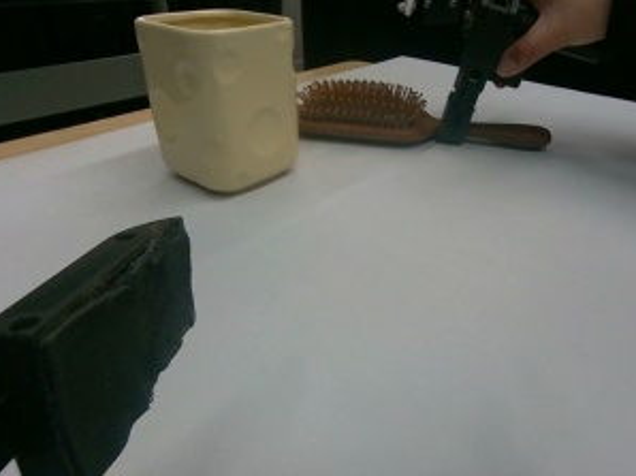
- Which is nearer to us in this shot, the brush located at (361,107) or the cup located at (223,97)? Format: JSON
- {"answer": "cup"}
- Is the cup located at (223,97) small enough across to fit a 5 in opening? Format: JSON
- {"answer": true}
